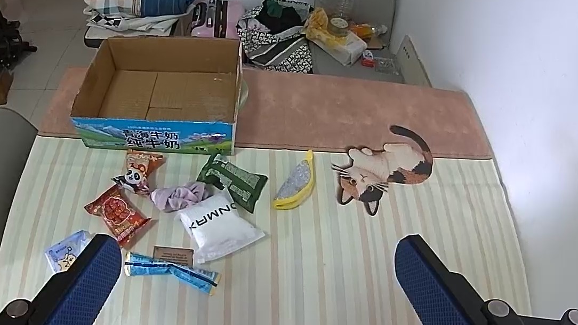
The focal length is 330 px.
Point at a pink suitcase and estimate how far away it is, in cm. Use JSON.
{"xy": [214, 17], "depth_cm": 132.5}
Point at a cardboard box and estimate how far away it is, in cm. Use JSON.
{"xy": [149, 94], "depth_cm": 75.0}
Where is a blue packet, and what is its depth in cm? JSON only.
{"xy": [66, 251], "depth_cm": 52.9}
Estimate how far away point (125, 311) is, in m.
0.487
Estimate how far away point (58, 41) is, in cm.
184.5
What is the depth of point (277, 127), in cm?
75.6
